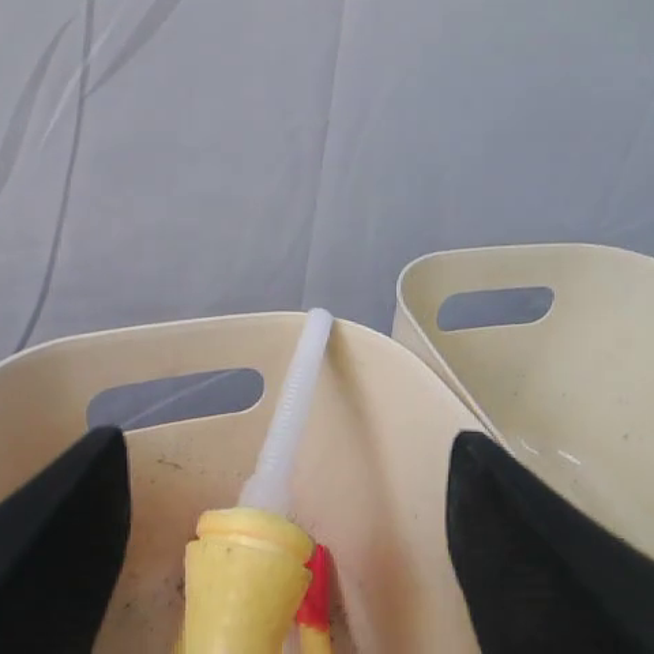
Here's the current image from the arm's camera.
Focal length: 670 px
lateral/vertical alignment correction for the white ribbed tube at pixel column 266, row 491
1 centimeter to the left, then 6 centimeters down

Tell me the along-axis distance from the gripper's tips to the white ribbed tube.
about 8 centimeters

